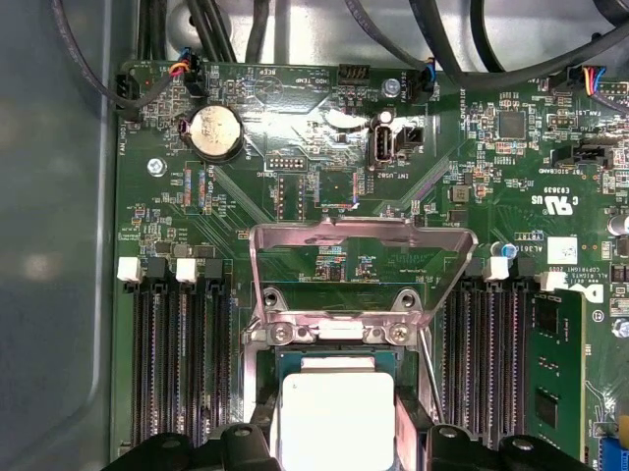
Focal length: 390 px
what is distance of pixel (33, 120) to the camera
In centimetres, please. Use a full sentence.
Along the camera's viewing axis, pixel (33, 120) is 11.2 centimetres out.
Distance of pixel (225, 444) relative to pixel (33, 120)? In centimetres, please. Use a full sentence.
The straight-line distance between pixel (33, 120) and pixel (225, 444) is 10.6 centimetres.
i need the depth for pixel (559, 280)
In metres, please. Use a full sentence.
The camera is separated from pixel (559, 280) by 0.143 metres.
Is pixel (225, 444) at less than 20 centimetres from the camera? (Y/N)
Y
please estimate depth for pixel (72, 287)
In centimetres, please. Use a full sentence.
Seen from the camera, pixel (72, 287) lies at a depth of 13.3 centimetres.
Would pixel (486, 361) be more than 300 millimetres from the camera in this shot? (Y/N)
N
